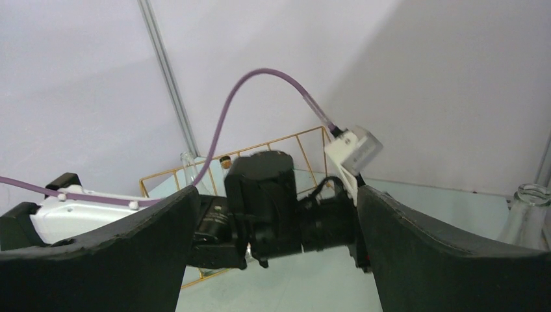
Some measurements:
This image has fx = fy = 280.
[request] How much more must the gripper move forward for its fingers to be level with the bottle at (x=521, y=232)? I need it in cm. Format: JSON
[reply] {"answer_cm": 5.6}
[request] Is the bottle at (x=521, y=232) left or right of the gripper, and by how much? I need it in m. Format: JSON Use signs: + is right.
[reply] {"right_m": 0.286}
